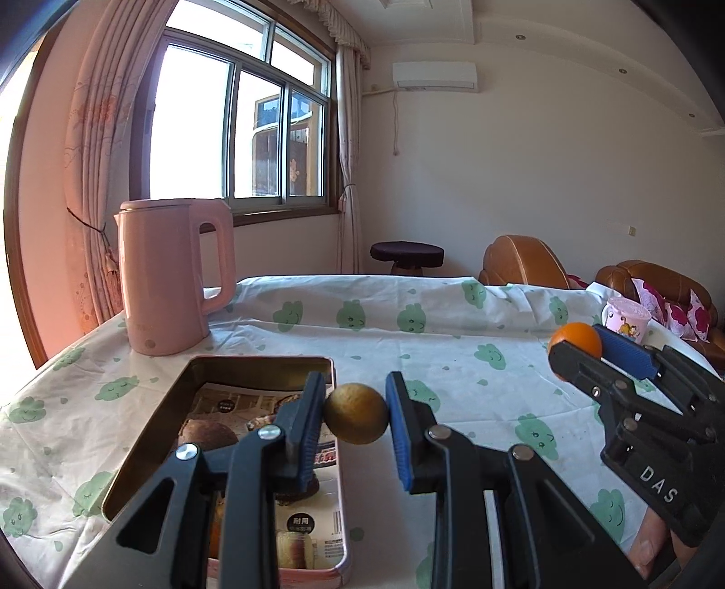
Q: Which is nearer to the camera, would you say: the brownish-yellow fruit at 356,413 or the tin box at 145,435?
A: the brownish-yellow fruit
Q: What distance is the surface at 307,118 from the camera at? Answer in cm.
A: about 187.9 cm
Q: Need the closer of the surface at 217,193 and the surface at 249,304 to the camera.
A: the surface at 249,304
Q: How far off is the surface at 147,160 from whoever took this picture? Answer in cm.
A: about 75.6 cm
Q: If I drew a straight line from the brownish-yellow fruit at 356,413 to the tin box at 145,435, how long would it be? Answer in cm.
A: about 17.5 cm
